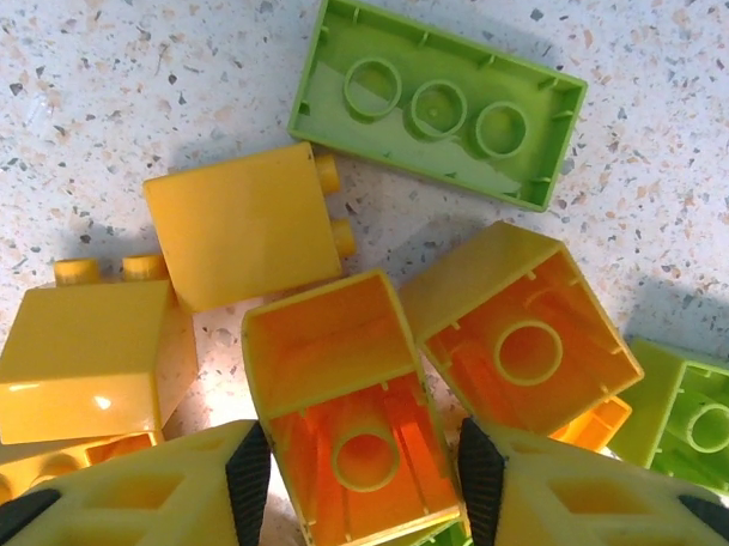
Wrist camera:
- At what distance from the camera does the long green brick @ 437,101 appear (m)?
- 0.11 m
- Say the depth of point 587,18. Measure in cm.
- 12 cm
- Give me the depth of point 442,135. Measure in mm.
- 112 mm
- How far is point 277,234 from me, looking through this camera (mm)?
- 105 mm
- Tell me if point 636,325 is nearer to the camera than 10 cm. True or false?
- false
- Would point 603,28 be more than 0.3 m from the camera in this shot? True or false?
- false
